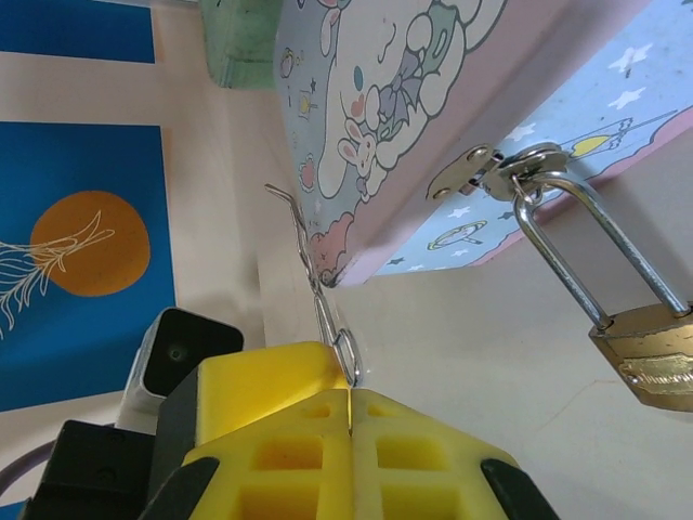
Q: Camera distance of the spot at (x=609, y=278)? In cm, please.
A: About 13.7 cm.
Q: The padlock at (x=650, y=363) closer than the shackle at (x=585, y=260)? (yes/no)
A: Yes.
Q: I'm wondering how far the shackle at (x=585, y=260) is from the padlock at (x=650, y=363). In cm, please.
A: About 4.5 cm.
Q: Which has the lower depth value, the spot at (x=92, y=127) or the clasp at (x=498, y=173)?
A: The clasp at (x=498, y=173).
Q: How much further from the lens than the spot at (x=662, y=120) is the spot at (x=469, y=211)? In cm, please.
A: About 2.8 cm.
